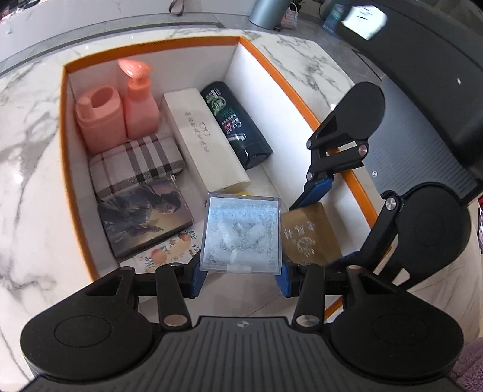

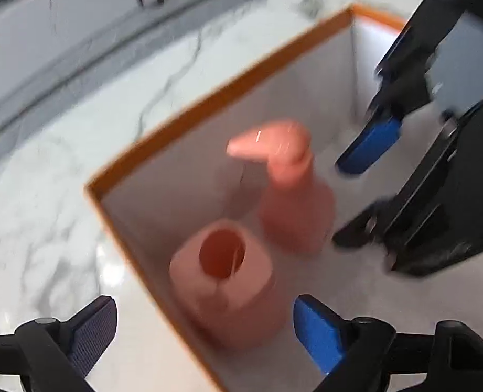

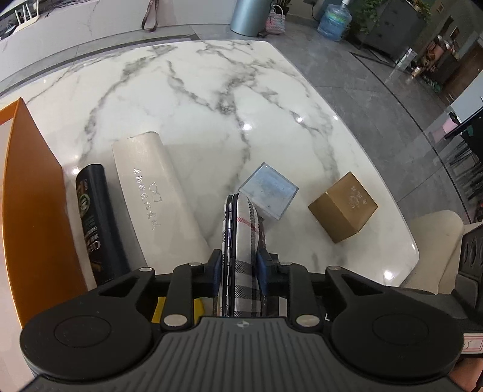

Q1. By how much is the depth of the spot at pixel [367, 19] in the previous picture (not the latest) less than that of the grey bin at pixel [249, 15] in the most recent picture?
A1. 33.5 inches.

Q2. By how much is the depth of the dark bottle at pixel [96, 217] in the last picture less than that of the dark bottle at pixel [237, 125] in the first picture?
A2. 3.6 inches.

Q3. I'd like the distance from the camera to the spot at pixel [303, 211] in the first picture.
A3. 7.4 inches.

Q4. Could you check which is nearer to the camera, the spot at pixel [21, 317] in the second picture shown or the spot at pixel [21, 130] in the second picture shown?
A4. The spot at pixel [21, 317] in the second picture shown.

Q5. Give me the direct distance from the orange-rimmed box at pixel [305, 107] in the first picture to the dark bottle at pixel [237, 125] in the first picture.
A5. 3.7 inches.

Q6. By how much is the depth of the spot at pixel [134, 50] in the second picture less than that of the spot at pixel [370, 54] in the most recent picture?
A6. 25.5 inches.

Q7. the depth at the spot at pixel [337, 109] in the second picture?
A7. 11.6 inches.

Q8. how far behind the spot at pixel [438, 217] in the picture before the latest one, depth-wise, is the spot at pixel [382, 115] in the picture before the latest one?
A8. 2.7 inches.

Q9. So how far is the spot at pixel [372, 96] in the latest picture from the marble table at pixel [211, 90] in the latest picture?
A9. 59.1 inches.

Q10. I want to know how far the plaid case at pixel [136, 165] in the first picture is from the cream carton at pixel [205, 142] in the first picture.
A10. 3.1 inches.

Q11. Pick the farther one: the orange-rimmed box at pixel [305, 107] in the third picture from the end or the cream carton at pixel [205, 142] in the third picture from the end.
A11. The cream carton.

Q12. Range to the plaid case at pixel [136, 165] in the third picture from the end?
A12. 8.4 inches.

